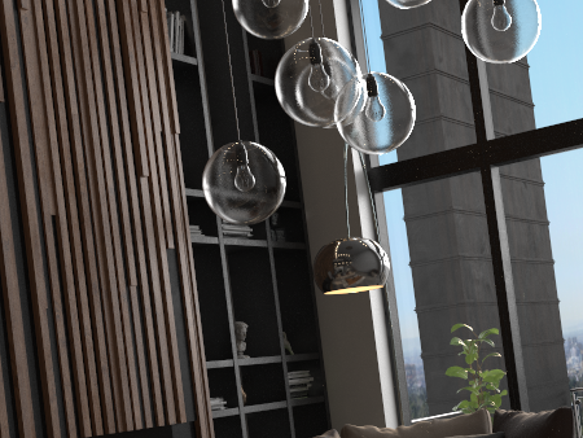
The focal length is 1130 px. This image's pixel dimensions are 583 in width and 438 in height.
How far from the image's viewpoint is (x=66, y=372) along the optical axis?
215 inches

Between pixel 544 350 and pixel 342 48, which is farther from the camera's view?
pixel 544 350

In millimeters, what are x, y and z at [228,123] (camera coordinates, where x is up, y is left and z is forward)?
(611, 406, 7559)

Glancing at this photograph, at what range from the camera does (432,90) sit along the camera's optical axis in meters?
7.58

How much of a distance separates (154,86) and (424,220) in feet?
6.93

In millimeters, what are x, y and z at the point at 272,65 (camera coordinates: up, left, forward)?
(1035, 123, 7932)

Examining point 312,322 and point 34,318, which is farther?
point 312,322

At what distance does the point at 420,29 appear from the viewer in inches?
301

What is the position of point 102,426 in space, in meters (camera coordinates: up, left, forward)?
(-1.03, 0.94, 5.60)

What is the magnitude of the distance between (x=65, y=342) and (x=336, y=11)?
10.8ft

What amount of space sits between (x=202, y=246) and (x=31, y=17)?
1.81 meters

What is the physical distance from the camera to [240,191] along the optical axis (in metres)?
3.18

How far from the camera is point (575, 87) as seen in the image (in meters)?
7.02

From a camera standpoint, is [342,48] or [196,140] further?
[196,140]

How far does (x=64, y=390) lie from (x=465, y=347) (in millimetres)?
2928

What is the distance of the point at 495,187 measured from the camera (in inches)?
284

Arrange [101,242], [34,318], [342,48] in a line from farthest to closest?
[101,242] → [34,318] → [342,48]

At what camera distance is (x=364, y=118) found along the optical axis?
329 cm

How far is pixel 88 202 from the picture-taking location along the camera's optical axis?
5.83 m

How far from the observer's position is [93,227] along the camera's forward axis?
5821mm

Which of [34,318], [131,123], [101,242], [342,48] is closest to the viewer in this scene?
[342,48]

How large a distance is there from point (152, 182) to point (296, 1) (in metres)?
2.84

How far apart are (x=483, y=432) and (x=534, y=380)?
4.95ft
